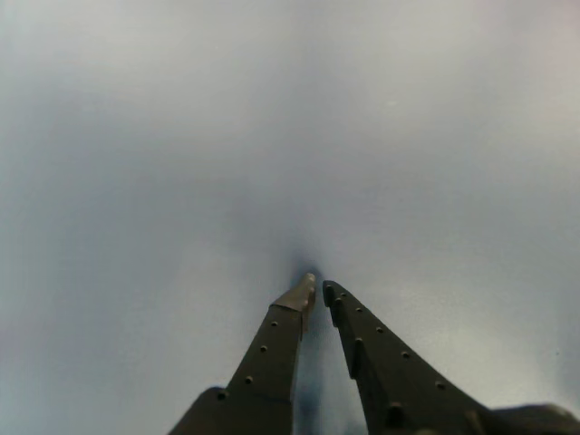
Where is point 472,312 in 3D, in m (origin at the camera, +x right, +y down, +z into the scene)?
(0.102, 0.051, 0.120)

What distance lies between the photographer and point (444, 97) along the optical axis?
4.47 inches

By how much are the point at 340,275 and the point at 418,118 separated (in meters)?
0.09

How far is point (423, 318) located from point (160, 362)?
14.7 centimetres

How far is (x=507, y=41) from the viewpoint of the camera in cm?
11.1

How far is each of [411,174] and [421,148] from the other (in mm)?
14

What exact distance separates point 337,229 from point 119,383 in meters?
0.15

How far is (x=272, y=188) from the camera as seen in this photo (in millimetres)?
119

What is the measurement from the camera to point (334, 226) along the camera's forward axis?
11.7 cm

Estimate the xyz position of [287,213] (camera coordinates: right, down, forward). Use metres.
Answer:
(0.002, -0.002, 0.119)

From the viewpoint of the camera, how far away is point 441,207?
117 millimetres

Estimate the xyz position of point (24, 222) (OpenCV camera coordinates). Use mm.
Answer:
(-145, 3, 123)

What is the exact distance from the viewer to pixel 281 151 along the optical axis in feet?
0.38

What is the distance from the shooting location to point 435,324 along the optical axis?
4.74 inches

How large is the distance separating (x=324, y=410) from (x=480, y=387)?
88 mm

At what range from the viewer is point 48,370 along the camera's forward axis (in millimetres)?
128

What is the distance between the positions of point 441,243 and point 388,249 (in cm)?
2.8

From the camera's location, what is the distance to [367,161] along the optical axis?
115 millimetres
